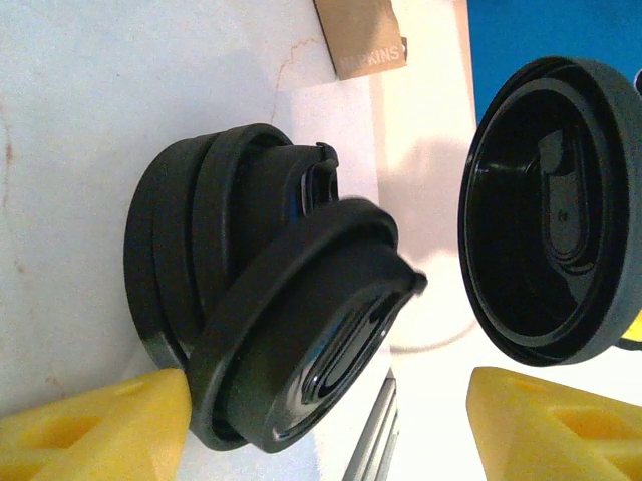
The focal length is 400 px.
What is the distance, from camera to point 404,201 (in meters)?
0.530

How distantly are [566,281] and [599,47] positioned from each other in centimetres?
49.2

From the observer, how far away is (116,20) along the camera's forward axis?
0.108 m

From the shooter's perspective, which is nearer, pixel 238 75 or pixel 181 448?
pixel 181 448

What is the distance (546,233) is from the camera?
0.428ft

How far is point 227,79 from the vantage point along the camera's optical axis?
164 mm

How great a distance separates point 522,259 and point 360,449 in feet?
0.849

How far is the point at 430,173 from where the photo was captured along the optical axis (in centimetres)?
52.0

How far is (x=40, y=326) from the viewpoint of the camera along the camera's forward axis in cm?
8.3

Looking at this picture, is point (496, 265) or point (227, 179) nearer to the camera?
point (227, 179)

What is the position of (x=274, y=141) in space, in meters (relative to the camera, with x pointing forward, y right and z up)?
(0.133, -0.016, 0.033)

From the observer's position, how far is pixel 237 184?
108mm

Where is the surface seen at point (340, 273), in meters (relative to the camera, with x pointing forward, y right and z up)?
(0.096, 0.005, -0.008)

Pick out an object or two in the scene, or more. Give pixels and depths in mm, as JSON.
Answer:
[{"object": "tilted lid", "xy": [301, 331], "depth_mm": 89}]

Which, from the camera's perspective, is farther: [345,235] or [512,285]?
[512,285]

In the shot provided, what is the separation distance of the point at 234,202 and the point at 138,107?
0.139 feet

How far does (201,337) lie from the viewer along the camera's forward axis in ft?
0.293

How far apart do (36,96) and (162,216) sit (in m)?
0.037
